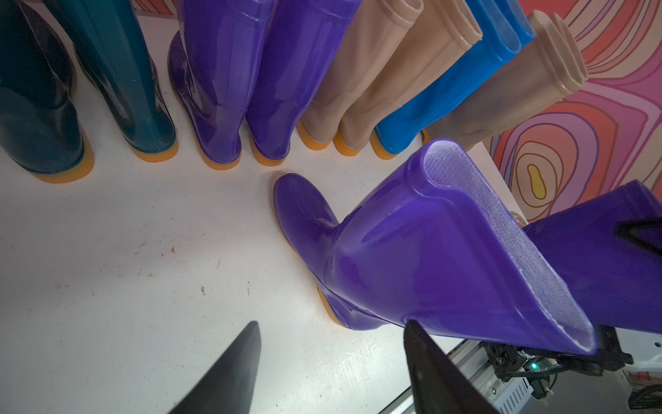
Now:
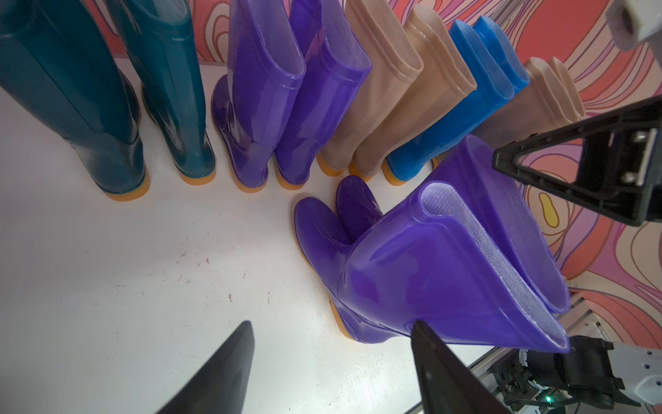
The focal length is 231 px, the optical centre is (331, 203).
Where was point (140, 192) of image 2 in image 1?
[80, 171]
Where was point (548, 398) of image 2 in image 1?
[534, 365]
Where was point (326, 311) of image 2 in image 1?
[313, 298]
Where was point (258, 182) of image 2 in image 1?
[230, 157]
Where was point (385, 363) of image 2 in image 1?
[378, 346]
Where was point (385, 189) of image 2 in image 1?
[374, 164]
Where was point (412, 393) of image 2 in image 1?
[405, 376]
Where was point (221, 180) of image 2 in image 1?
[186, 157]
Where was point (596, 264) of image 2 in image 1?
hidden
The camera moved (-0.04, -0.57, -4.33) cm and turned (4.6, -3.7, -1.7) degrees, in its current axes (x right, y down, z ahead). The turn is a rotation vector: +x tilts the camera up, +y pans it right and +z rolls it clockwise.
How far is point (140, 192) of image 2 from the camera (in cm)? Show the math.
Match in image 1: (80, 171)
Lens distortion: small
Corrected for the turn = (80, 171) rotated by (-4.6, 3.7, 1.7) degrees = (113, 184)
Disparity in x = 113 - 140 = -27 px
Pixels from centre = 113 - 331 = -218 px
Depth = (focal length * move right - pixels from centre * move ahead) / disparity = (231 * (-0.04) - (-218) * (-4.33)) / (-27) = (-9.24 - 943.94) / (-27) = -953.18 / (-27) = 35.3 cm
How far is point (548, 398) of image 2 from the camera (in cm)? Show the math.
Match in image 1: (534, 365)
Lens distortion: small, but non-square pixels can throw off triangulation
Depth by eye ≈ 44.6 cm
